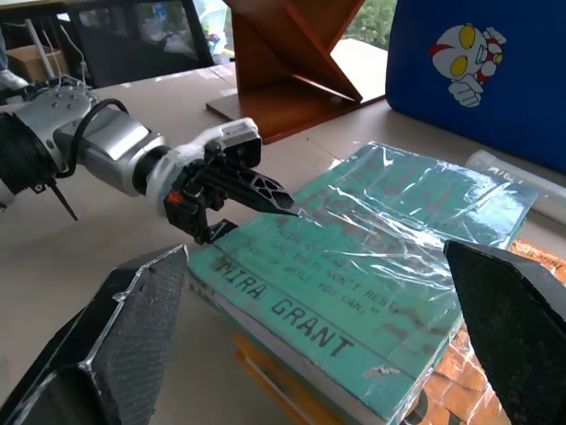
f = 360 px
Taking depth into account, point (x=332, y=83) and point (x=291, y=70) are 0.096m apart.
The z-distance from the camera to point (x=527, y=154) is 0.372m.
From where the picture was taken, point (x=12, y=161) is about 0.260m away.
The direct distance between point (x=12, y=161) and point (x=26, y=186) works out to 0.023m.
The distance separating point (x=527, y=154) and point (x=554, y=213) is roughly 0.096m.
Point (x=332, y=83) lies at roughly 0.496m from the camera.
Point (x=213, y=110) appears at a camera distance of 0.504m.
